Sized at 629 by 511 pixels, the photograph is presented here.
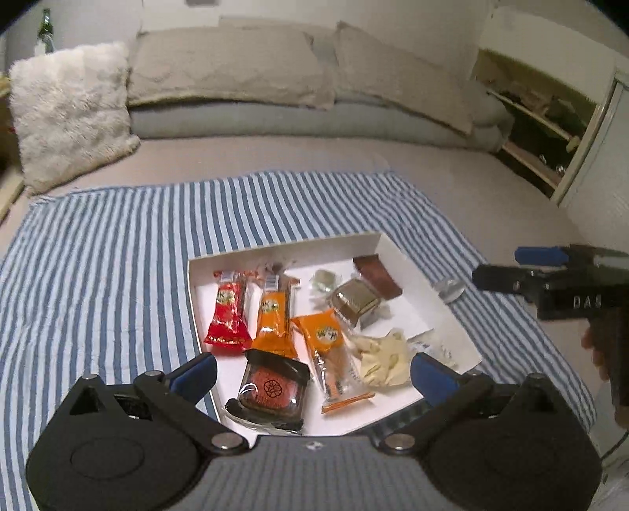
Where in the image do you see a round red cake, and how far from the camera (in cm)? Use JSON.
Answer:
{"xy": [272, 389], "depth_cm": 28.2}

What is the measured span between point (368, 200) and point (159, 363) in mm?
549

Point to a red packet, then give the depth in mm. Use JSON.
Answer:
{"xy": [227, 313], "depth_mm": 342}

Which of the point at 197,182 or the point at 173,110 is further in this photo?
the point at 173,110

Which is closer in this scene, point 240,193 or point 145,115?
point 240,193

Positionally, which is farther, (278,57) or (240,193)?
(278,57)

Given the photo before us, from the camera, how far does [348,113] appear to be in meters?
0.931

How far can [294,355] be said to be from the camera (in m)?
0.342

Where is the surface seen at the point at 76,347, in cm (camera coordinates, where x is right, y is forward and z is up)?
(-29.5, 27.0, -7.5)

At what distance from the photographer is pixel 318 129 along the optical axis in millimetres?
919

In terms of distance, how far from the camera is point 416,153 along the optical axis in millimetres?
1016

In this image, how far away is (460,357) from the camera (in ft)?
1.188

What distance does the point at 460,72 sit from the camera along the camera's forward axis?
1206 millimetres

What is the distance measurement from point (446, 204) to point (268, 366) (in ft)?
2.323

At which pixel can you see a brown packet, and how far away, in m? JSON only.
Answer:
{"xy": [377, 275], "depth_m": 0.468}

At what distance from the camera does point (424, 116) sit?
3.398 ft

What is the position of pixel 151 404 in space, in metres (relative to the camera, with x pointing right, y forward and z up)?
(-0.048, 0.073, -0.035)

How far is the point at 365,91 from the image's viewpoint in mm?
912

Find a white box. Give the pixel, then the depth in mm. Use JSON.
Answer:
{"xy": [398, 250], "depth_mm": 462}

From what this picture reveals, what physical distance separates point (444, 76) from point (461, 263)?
1.203 metres

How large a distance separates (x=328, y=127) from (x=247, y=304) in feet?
2.678
